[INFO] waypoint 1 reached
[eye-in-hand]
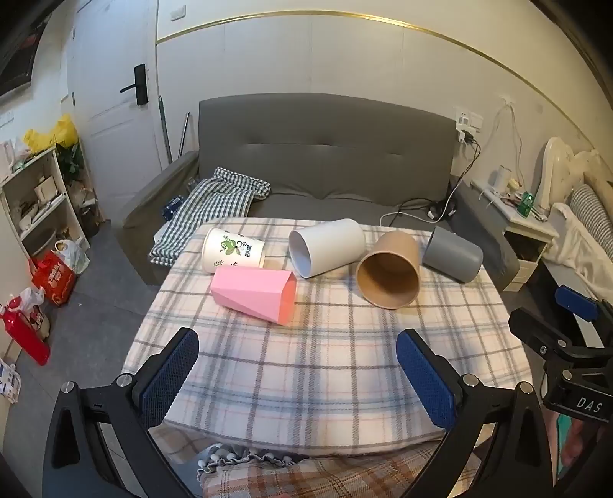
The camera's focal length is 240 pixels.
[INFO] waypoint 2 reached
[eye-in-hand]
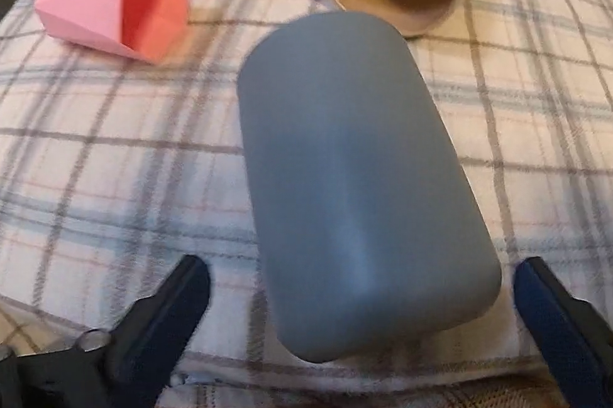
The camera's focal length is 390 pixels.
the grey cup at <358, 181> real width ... 2.5 inches
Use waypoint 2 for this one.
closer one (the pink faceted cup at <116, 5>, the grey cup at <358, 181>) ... The grey cup
